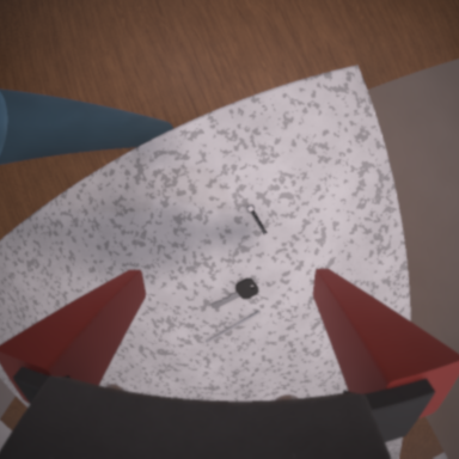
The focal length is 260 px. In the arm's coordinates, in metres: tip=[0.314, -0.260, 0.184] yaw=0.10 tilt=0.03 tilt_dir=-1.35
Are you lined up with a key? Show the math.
Key: pixel (240, 292)
Going straight down, the gripper lands at: (234, 222)
Gap right in the image ~ 0.004 m
Gap up in the image ~ -0.068 m
Image right, in the arm's axes = (cos(yaw), sin(yaw)) = (cos(0.10), sin(0.10)) = (0.995, 0.100)
Image up, in the arm's axes = (-sin(yaw), cos(yaw)) = (-0.100, 0.995)
Move = gap right * image right + gap up * image up = 0.004 * (0.995, 0.100) + (-0.068) * (-0.100, 0.995) = (0.011, -0.067) m
Goal = tip + move = (0.314, -0.260) + (0.011, -0.067) = (0.325, -0.327) m
Distance to move = sqrt(0.011**2 + (-0.067)**2) = 0.068 m
Lined up (within 0.02 m)? 0.068 >= 0.02, so no
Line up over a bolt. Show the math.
Bolt: pixel (256, 218)
Going straight down, the gripper lands at: (234, 222)
Gap right in the image ~ 0.019 m
Gap up in the image ~ 0.005 m
Image right, in the arm's axes = (cos(yaw), sin(yaw)) = (cos(0.10), sin(0.10)) = (0.995, 0.100)
Image up, in the arm's axes = (-sin(yaw), cos(yaw)) = (-0.100, 0.995)
Move = gap right * image right + gap up * image up = 0.019 * (0.995, 0.100) + 0.005 * (-0.100, 0.995) = (0.018, 0.007) m
Goal = tip + move = (0.314, -0.260) + (0.018, 0.007) = (0.332, -0.253) m
Distance to move = sqrt(0.018**2 + 0.007**2) = 0.019 m
Lined up before the move (within 0.02 m)? 0.019 < 0.02, so yes
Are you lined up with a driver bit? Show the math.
Driver bit: pixel (233, 326)
Going straight down, the gripper lands at: (234, 222)
Gap right in the image ~ -0.004 m
Gap up in the image ~ -0.110 m
Image right, in the arm's axes = (cos(yaw), sin(yaw)) = (cos(0.10), sin(0.10)) = (0.995, 0.100)
Image up, in the arm's axes = (-sin(yaw), cos(yaw)) = (-0.100, 0.995)
Move = gap right * image right + gap up * image up = -0.004 * (0.995, 0.100) + (-0.110) * (-0.100, 0.995) = (0.007, -0.110) m
Goal = tip + move = (0.314, -0.260) + (0.007, -0.110) = (0.321, -0.370) m
Distance to move = sqrt(0.007**2 + (-0.110)**2) = 0.110 m
Lined up (within 0.02 m)? 0.110 >= 0.02, so no
